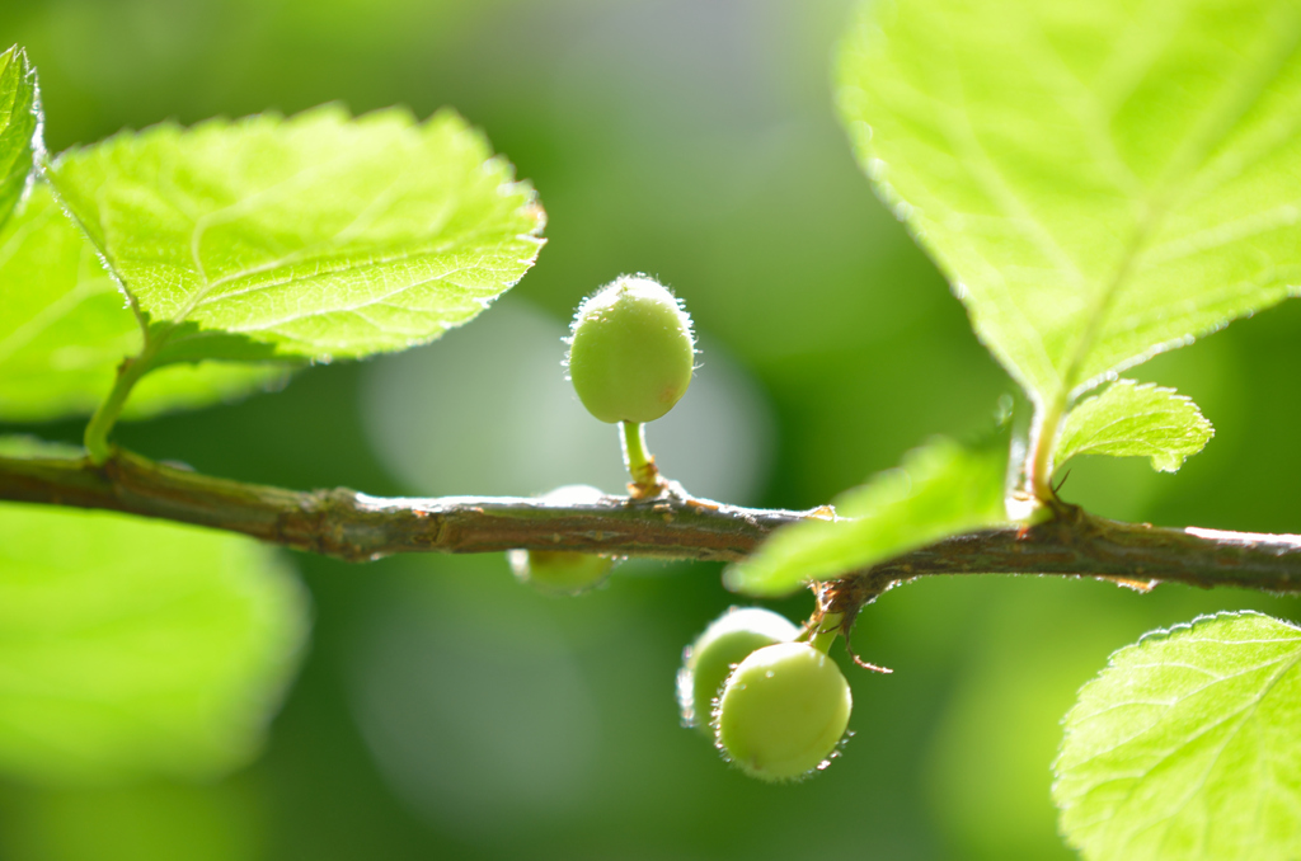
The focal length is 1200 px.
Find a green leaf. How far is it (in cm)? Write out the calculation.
Position in the image: (304, 230)
Edges: (76, 219), (538, 230)
Size in pixels = √((538 - 76)² + (230 - 219)²) = 462 px
True size ≈ 2.6 cm
Depth = focal length · true size / size in pixels = 1200 · 2.6 / 462 = 6.8 cm
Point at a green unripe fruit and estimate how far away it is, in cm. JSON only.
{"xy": [632, 352], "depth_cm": 7.6}
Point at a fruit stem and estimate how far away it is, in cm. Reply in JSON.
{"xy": [639, 460], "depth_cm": 8.2}
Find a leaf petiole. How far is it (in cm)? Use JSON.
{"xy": [116, 401], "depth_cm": 8.0}
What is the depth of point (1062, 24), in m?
0.055
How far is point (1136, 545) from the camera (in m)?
0.073
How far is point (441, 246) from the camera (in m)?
0.070
